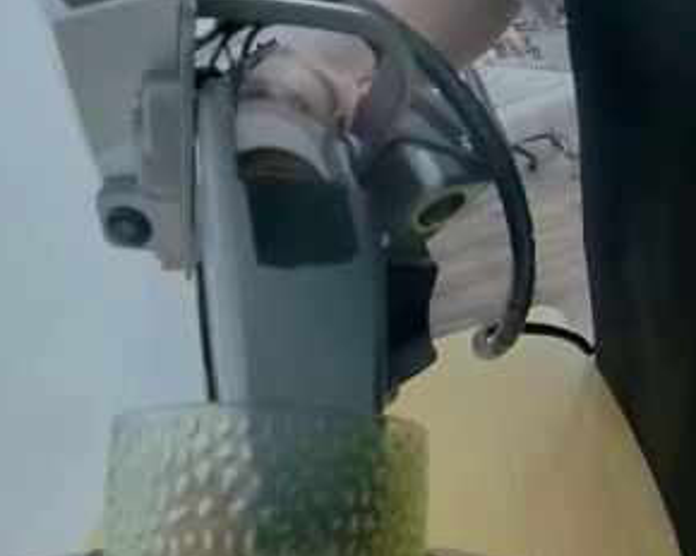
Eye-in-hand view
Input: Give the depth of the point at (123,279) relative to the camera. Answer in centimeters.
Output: About 58.6 centimeters.
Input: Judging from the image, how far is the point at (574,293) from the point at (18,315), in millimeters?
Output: Estimated: 1865 millimeters.
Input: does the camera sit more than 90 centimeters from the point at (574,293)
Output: Yes.
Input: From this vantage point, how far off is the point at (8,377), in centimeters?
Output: Its depth is about 31.5 centimeters.
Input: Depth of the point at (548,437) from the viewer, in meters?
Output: Maybe 0.251 meters.
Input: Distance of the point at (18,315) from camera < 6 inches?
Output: No.
